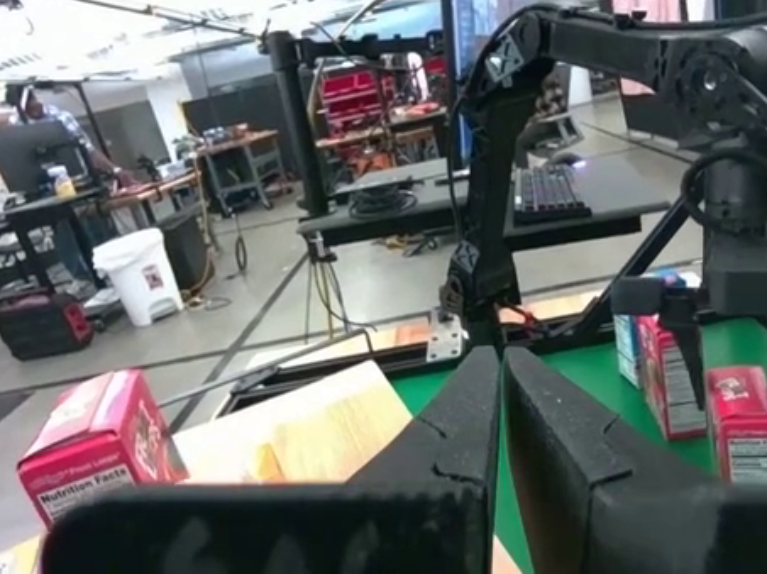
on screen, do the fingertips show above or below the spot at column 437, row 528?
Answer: Above
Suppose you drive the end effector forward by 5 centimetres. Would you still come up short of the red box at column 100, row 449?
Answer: yes
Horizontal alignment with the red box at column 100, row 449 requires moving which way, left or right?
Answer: Left!
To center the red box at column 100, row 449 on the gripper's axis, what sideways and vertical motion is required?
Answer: 16.4 centimetres left, 9.9 centimetres down
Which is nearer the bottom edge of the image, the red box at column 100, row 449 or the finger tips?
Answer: The red box at column 100, row 449
